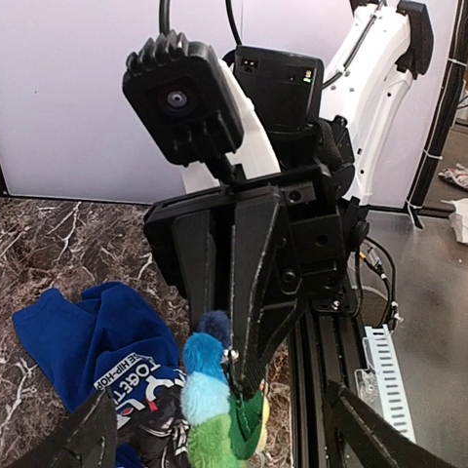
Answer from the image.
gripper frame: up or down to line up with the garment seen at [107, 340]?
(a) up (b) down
b
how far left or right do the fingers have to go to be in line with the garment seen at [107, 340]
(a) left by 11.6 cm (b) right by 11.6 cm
a
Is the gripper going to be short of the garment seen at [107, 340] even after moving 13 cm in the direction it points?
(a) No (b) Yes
b
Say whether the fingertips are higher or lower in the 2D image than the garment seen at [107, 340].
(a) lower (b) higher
a
